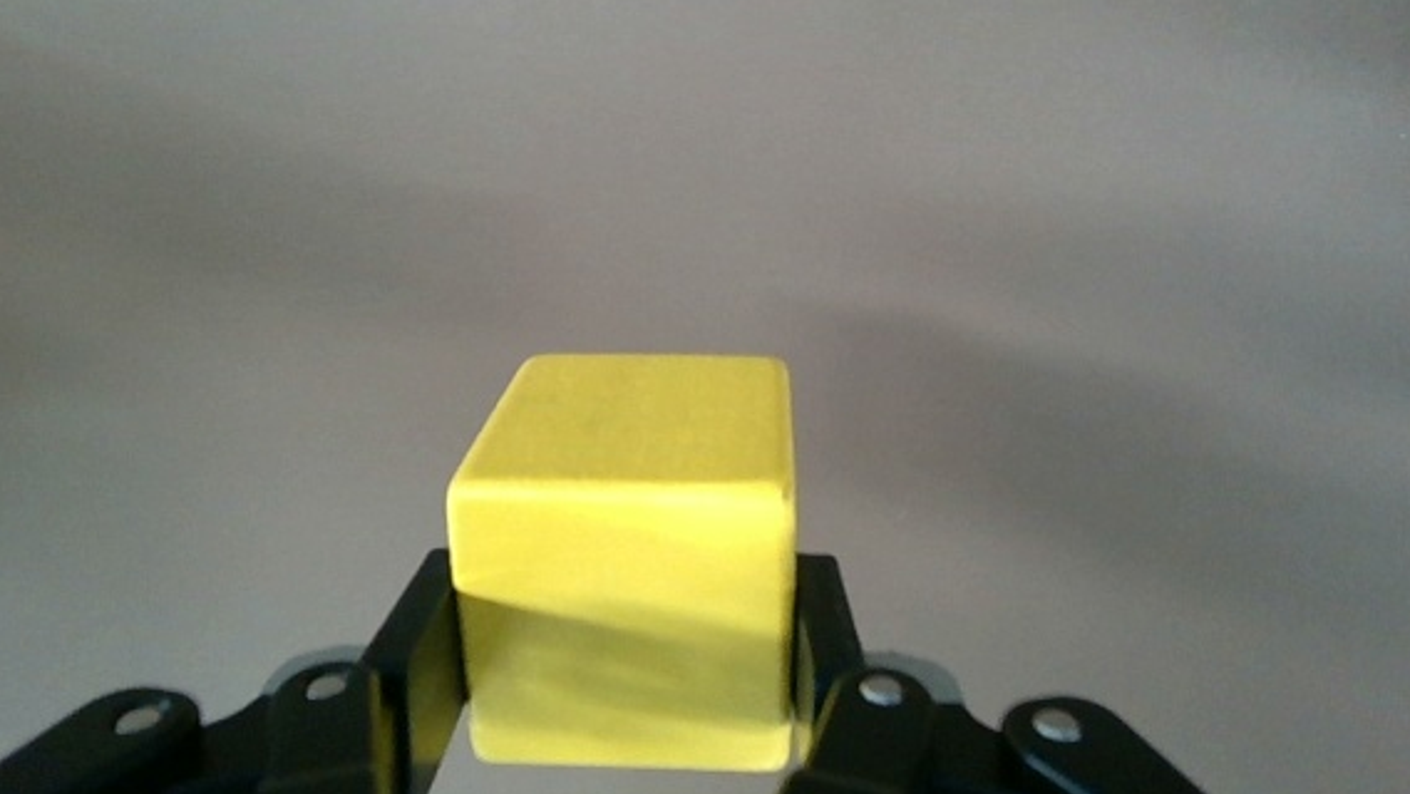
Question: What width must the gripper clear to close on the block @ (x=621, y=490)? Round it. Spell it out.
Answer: Two inches

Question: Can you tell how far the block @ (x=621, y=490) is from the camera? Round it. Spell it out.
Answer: Five inches

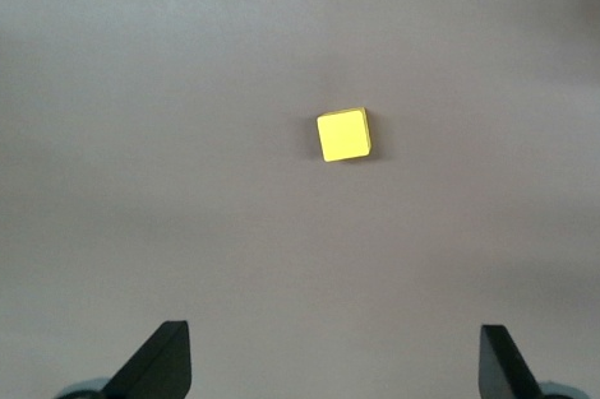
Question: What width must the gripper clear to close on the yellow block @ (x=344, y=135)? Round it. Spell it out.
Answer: Two inches

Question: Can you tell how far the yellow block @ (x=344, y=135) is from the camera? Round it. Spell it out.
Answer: Twenty-one inches

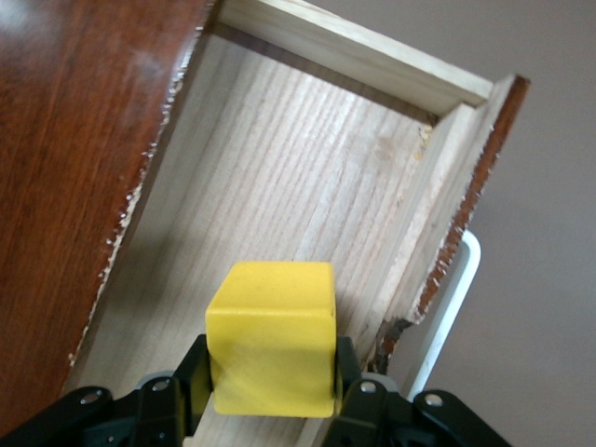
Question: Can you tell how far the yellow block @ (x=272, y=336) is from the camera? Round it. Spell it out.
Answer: Five inches

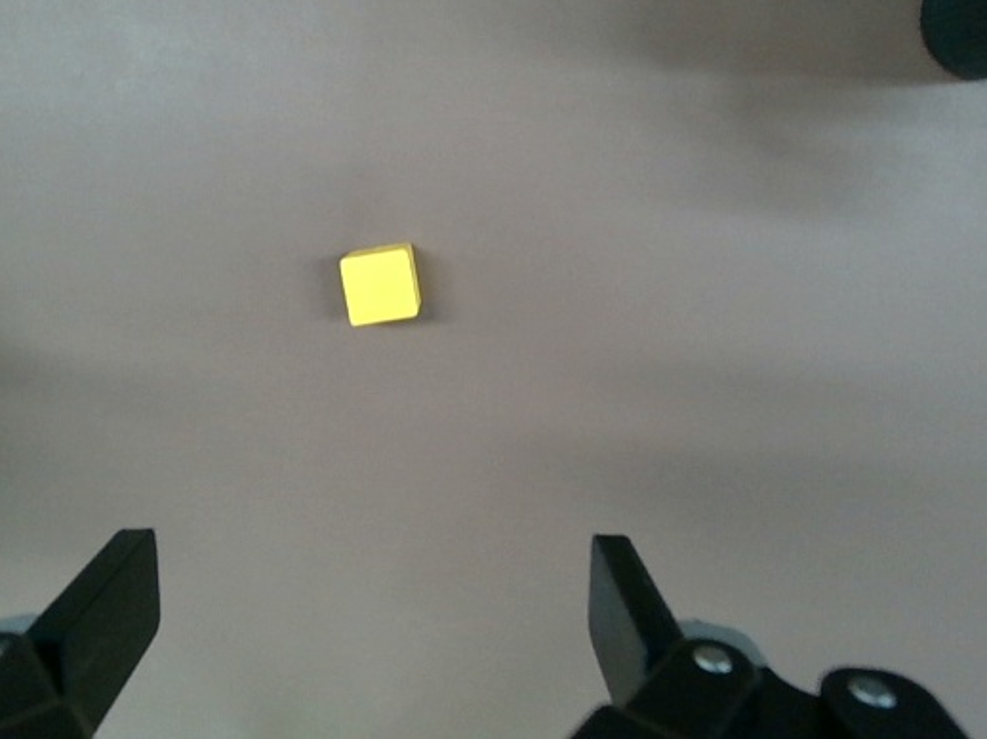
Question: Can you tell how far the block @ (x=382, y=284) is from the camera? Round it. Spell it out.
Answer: Twenty-one inches

